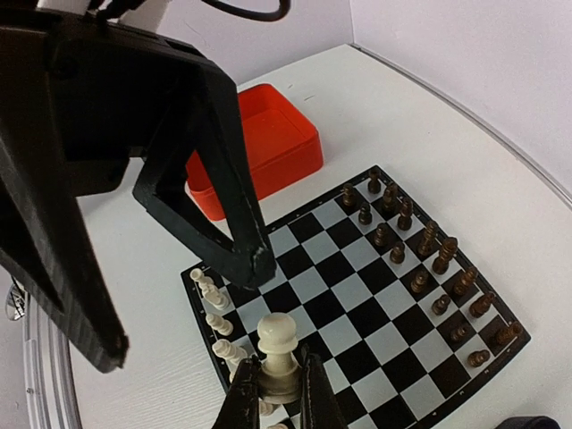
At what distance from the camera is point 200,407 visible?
0.888 feet

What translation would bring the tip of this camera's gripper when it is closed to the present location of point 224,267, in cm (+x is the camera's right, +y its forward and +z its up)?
(-1.9, 1.2, 3.4)

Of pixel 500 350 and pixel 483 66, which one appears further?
pixel 483 66

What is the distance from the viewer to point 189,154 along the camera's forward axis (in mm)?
119

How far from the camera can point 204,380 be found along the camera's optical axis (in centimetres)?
28.7

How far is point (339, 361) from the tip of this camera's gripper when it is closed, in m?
0.19

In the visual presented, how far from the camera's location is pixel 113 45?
7.4 centimetres

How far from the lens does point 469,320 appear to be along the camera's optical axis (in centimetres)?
24.8

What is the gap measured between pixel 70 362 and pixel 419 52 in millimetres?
784

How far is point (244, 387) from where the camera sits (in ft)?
0.24

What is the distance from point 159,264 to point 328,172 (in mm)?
261

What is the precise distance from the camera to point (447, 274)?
0.28 meters

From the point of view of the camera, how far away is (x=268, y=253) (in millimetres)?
98

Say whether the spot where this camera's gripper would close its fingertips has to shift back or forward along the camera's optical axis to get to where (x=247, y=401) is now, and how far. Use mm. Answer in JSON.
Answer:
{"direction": "back", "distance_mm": 26}

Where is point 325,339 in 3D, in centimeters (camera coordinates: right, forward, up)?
(4.4, 27.5, -11.8)

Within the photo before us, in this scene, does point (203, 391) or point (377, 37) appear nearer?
point (203, 391)

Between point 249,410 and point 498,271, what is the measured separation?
330 millimetres

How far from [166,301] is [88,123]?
306 millimetres

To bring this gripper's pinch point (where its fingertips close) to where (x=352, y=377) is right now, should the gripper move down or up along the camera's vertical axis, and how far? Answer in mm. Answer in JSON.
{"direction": "down", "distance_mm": 96}

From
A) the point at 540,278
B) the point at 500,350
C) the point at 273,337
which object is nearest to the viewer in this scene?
the point at 273,337

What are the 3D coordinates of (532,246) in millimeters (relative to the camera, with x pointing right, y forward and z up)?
(303, 282, -38)

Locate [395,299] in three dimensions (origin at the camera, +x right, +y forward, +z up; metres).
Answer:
(0.114, 0.280, -0.083)

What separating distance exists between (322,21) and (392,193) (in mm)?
507

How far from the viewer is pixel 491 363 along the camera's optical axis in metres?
0.22

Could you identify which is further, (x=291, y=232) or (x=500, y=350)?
(x=291, y=232)

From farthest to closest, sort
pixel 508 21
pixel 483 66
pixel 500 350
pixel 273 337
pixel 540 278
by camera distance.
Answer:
pixel 483 66 → pixel 508 21 → pixel 540 278 → pixel 500 350 → pixel 273 337

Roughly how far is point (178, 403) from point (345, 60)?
672mm
